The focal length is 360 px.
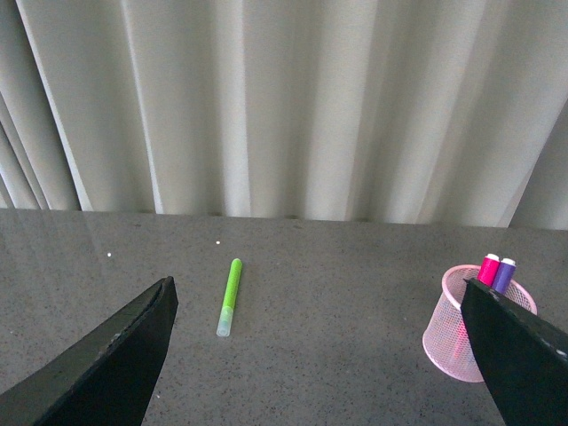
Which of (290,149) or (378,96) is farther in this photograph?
(290,149)

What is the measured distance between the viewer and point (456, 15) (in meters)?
0.473

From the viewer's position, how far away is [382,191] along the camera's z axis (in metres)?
0.660

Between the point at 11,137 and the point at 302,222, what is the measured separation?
507 mm

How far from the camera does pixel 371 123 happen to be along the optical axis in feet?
1.889

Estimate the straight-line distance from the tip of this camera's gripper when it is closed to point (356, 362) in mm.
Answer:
341

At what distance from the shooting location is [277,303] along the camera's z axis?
474 millimetres

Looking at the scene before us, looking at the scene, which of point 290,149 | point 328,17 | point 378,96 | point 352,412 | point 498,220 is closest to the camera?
point 352,412

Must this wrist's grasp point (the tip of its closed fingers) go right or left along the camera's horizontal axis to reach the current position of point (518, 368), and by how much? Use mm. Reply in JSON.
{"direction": "right", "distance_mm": 44}

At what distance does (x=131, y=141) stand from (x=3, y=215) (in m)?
0.273

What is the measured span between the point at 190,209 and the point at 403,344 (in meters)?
0.436

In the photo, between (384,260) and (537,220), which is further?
(537,220)

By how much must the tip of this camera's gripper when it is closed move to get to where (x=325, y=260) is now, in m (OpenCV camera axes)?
(0.056, 0.046, 0.457)

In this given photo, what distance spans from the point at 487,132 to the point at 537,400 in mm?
618

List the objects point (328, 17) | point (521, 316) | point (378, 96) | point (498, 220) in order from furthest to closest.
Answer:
point (498, 220) → point (378, 96) → point (328, 17) → point (521, 316)

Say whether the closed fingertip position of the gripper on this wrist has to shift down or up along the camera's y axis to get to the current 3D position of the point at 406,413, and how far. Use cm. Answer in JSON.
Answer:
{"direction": "down", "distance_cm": 17.6}

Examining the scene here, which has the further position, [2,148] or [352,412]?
[2,148]

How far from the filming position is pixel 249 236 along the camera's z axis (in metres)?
0.606

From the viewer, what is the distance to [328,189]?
2.066ft

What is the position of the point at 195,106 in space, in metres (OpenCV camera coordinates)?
(-0.142, -0.180, 0.570)

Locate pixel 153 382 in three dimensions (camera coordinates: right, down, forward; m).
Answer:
(-0.032, 0.041, 0.088)

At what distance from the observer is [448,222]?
0.695 meters

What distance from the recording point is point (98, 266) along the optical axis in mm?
523

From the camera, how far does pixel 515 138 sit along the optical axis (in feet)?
1.888

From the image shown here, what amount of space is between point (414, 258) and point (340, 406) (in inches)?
11.53

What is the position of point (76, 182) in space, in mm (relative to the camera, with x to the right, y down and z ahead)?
(-363, -62, 617)

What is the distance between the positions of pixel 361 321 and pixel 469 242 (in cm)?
29.7
